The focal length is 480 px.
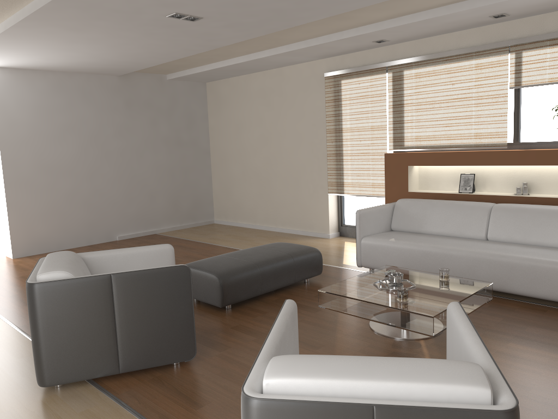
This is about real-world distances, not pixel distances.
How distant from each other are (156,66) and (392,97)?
138 inches

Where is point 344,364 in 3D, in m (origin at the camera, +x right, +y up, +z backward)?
(0.19, -0.45, -1.41)

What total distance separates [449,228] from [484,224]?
34 cm

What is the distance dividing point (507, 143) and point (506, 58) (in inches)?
35.7

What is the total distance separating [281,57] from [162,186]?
120 inches

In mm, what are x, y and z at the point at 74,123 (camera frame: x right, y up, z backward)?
(-2940, 1244, -6963)

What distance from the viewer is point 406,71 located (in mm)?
5773

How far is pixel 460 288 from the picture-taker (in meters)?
3.41

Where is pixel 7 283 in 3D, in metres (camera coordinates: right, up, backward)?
(-2.94, -0.80, -5.24)

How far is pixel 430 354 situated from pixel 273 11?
3.05m

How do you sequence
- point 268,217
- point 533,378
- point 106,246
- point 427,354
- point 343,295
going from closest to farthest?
1. point 533,378
2. point 427,354
3. point 343,295
4. point 106,246
5. point 268,217

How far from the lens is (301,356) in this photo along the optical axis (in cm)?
149

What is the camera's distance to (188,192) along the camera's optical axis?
843 centimetres

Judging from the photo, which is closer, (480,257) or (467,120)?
(480,257)

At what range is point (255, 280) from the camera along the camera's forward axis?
417 centimetres

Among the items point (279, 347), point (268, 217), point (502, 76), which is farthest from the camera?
point (268, 217)

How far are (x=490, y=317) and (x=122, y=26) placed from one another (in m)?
4.04

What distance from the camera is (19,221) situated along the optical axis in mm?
6522

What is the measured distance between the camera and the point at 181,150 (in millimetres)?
8266

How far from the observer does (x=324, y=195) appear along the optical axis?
22.8ft

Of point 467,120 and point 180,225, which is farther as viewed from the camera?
point 180,225

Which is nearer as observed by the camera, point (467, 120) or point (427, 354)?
point (427, 354)

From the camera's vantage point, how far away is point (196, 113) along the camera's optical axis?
844 centimetres
